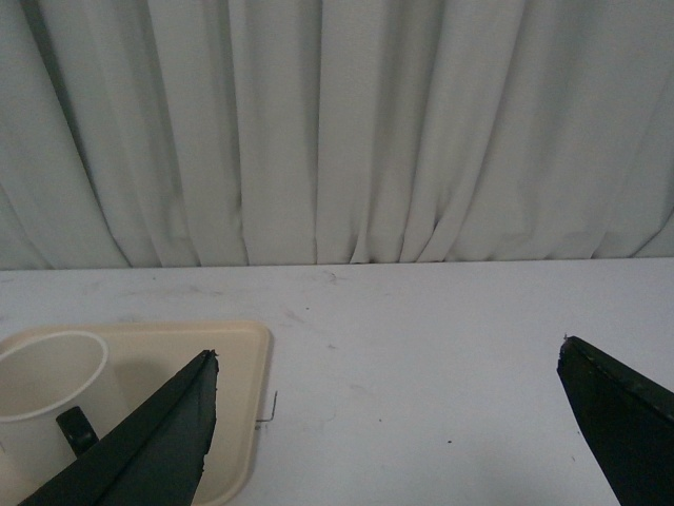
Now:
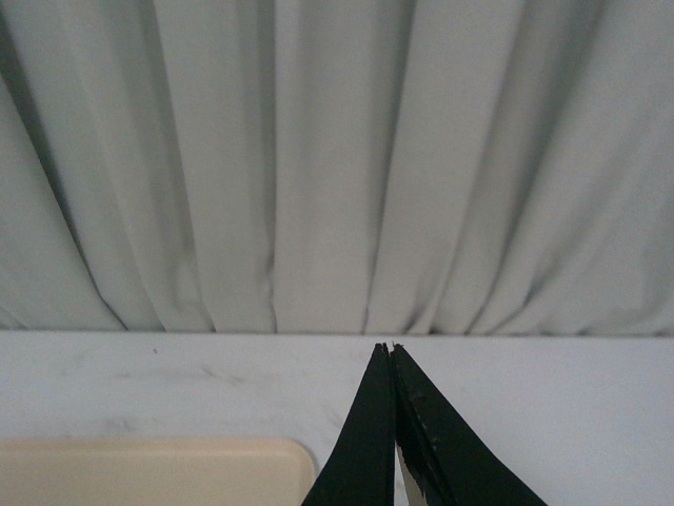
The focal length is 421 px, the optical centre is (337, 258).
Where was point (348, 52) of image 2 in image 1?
[280, 41]
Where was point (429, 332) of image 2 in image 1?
[368, 261]
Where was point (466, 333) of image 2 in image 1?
[397, 261]
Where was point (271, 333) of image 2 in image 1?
[243, 265]
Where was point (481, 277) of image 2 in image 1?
[398, 209]
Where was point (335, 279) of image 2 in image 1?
[288, 214]
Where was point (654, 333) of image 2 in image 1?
[542, 257]
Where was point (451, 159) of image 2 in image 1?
[357, 114]
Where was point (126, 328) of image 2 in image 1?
[131, 265]
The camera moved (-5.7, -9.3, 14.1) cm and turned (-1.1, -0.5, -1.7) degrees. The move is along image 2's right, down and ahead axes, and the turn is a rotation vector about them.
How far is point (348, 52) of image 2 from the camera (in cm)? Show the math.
In image 1: (280, 41)
Lens distortion: small
With the camera's turn undone = (280, 41) rotated by (1.1, 0.5, 1.7) degrees = (290, 29)
Disparity in x = 290 - 348 = -58 px
Pixels from centre = 290 - 337 = -47 px
Depth = (focal length * move right - pixels from centre * move ahead) / disparity = (421 * (-5.7) - (-47) * 14.1) / (-58) = (-2399.7 - (-662.7)) / (-58) = -1737 / (-58) = 29.9 cm
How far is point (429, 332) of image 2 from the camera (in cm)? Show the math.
In image 1: (368, 261)
Lens distortion: small
With the camera's turn undone = (368, 261) rotated by (1.1, 0.5, 1.7) degrees = (372, 254)
Disparity in y = 254 - 332 = -78 px
Pixels from centre = 254 - 258 = -4 px
Depth = (focal length * move down - pixels from centre * move ahead) / disparity = (421 * (-9.3) - (-4) * 14.1) / (-78) = (-3915.3 - (-56.4)) / (-78) = -3858.9 / (-78) = 49.5 cm
